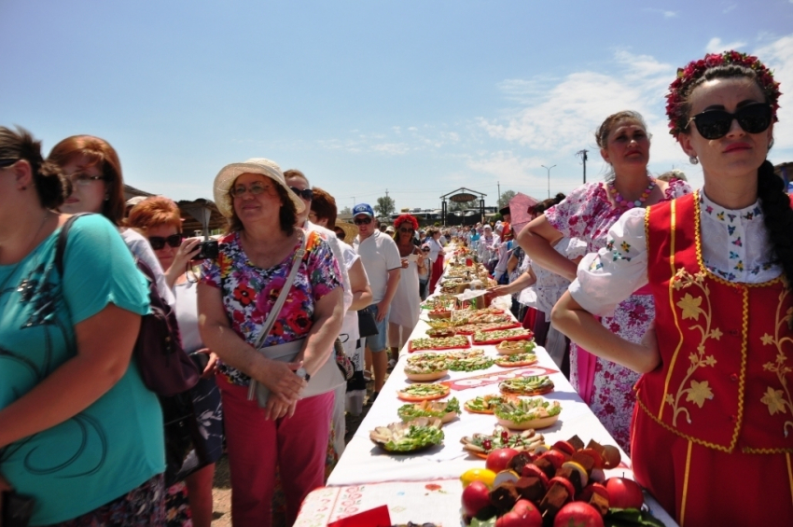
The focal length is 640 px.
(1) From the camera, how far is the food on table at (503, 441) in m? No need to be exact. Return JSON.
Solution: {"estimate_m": 1.9}
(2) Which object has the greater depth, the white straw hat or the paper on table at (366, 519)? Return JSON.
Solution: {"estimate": "white straw hat"}
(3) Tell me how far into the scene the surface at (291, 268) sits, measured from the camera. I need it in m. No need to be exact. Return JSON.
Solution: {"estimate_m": 2.3}
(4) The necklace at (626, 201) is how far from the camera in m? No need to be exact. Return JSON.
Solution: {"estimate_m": 2.4}
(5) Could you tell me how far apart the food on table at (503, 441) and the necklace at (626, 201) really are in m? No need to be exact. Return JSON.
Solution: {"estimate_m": 1.0}
